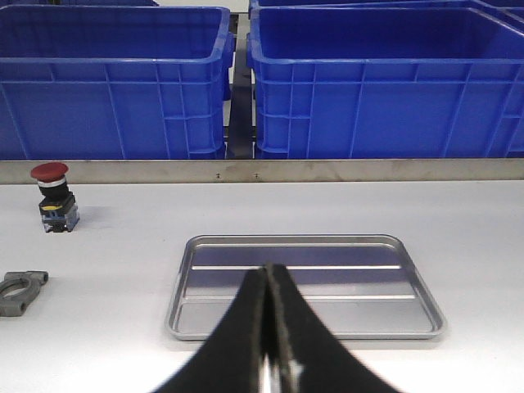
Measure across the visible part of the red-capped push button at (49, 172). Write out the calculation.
Physical span ≈ 3.7 cm
Opposite edges: (30, 172), (65, 172)
Span in the image = 65 - 30 = 35 px
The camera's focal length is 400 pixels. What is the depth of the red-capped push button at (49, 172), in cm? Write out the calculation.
Distance = focal length × physical span / span in the image = 400 × 3.7 / 35 = 42.3 cm
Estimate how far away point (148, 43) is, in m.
0.793
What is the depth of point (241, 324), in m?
0.083
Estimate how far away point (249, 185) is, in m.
0.590
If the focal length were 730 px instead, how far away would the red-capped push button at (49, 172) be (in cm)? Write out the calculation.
Distance = focal length × physical span / span in the image = 730 × 3.7 / 35 = 77.2 cm
